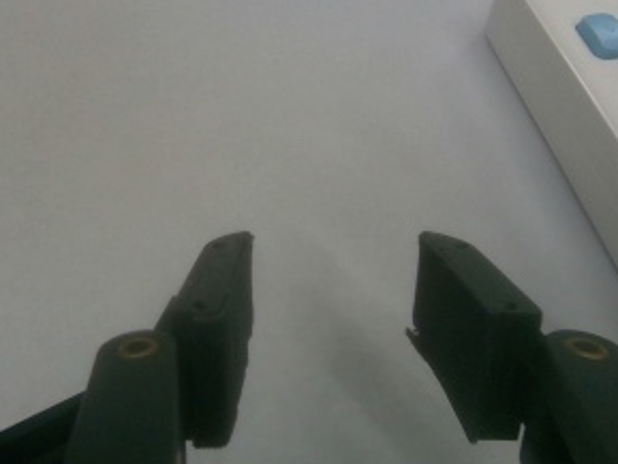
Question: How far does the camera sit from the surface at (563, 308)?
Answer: The camera is 0.141 meters from the surface at (563, 308).

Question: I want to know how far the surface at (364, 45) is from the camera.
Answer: Its depth is about 0.193 meters.

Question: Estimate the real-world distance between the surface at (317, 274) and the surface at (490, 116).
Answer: It comes to 0.091 meters.

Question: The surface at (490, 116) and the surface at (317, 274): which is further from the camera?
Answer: The farther one is the surface at (490, 116).

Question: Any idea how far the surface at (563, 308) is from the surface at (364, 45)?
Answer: 0.125 meters

